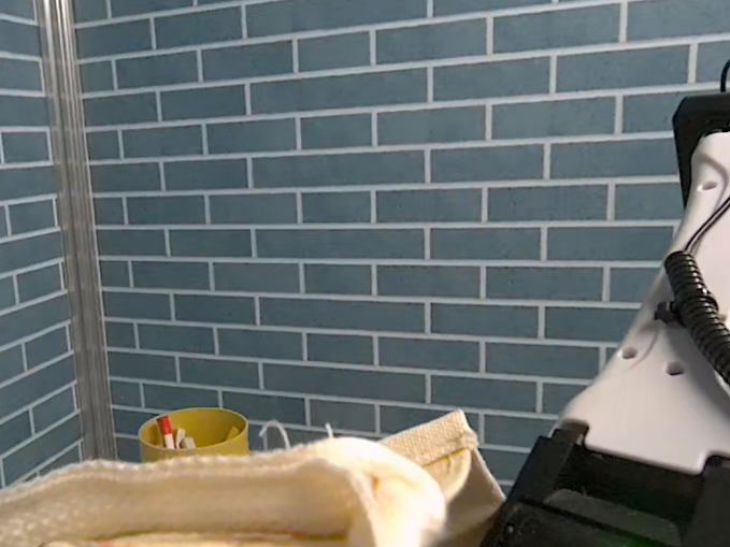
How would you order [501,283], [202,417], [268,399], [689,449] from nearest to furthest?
[689,449] < [202,417] < [501,283] < [268,399]

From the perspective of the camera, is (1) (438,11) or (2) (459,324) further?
(2) (459,324)

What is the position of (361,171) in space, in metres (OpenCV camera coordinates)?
(-0.010, -0.108, 0.850)

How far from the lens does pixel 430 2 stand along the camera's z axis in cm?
80.0

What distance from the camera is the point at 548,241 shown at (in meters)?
0.814

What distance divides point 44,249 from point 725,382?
853 mm

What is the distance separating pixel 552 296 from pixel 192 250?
17.36 inches

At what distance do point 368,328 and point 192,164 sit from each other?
0.961 ft

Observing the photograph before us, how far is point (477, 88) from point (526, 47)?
0.061m

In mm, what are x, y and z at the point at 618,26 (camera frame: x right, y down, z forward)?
(246, -228, 762)

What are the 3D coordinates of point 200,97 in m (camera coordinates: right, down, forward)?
(-0.209, -0.202, 0.881)

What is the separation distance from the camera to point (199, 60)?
34.34 inches

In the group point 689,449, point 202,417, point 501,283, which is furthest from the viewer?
point 501,283

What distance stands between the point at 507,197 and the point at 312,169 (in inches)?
8.95

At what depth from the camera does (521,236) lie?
0.821m

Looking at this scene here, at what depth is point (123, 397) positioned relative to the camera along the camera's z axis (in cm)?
98.2

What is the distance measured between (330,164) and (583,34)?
0.296 meters

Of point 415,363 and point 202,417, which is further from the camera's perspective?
point 415,363

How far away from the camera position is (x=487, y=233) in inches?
32.63

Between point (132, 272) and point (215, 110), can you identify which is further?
point (132, 272)

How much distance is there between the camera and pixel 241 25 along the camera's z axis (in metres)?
0.854

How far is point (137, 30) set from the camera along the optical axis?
885 mm

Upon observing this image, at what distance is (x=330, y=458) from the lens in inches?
3.50
